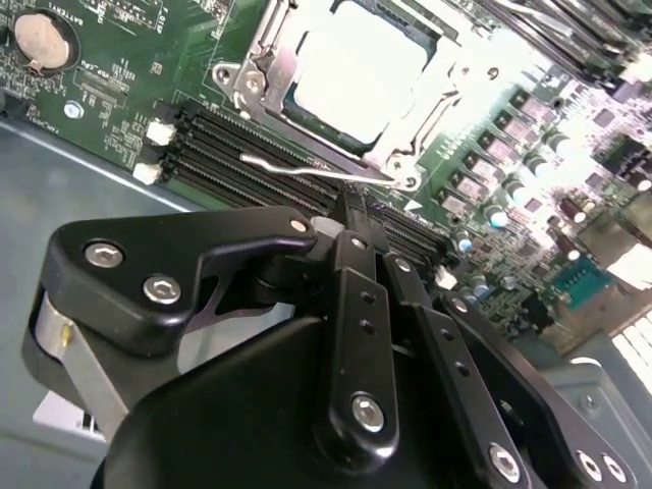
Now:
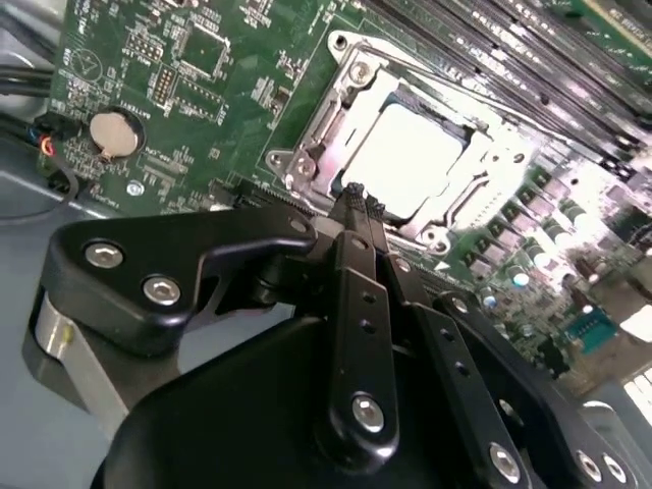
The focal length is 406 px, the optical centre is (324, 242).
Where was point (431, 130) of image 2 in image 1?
[391, 35]
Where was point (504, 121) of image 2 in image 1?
[474, 25]
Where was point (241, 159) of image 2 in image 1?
[186, 75]
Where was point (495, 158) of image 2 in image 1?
[465, 70]
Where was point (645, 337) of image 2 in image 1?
[638, 283]
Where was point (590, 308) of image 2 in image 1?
[577, 254]
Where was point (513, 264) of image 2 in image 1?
[492, 203]
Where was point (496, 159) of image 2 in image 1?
[466, 72]
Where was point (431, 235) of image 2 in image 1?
[397, 165]
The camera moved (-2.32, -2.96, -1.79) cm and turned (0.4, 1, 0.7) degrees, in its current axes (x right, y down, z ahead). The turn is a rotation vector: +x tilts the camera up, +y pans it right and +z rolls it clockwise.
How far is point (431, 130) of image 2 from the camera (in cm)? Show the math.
Match in image 1: (391, 35)
Lens distortion: small
Corrected for the turn = (391, 35) rotated by (-0.4, -1, -0.7) degrees = (381, 38)
Disparity in y = 38 − 130 = -92 px
Pixels from centre = 38 − 242 = -204 px
Depth = (focal length × move down − pixels from centre × move ahead) ÷ disparity = (406 × (-2.96) − (-204) × (-1.79)) ÷ (-92) = (-1201.76 − 365.16) ÷ (-92) = -1566.92 ÷ (-92) = 17.0 cm
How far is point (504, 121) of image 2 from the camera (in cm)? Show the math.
Match in image 1: (474, 25)
Lens distortion: small
Corrected for the turn = (474, 25) rotated by (-0.4, -1, -0.7) degrees = (463, 28)
Disparity in y = 28 − 121 = -93 px
Pixels from centre = 28 − 242 = -214 px
Depth = (focal length × move down − pixels from centre × move ahead) ÷ disparity = (406 × (-2.96) − (-214) × (-1.79)) ÷ (-93) = (-1201.76 − 383.06) ÷ (-93) = -1584.82 ÷ (-93) = 17.0 cm
